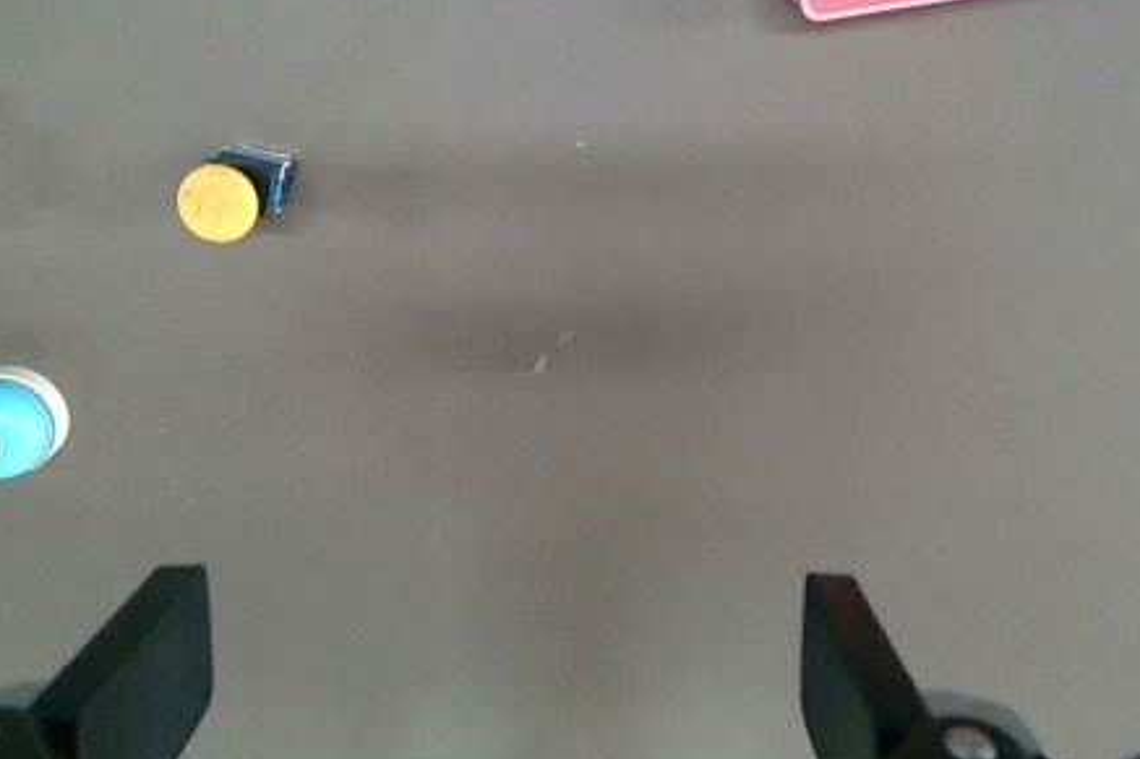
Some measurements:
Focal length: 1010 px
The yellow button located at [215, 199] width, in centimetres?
4 centimetres, roughly.
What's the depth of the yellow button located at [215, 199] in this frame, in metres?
Maybe 0.50 metres.
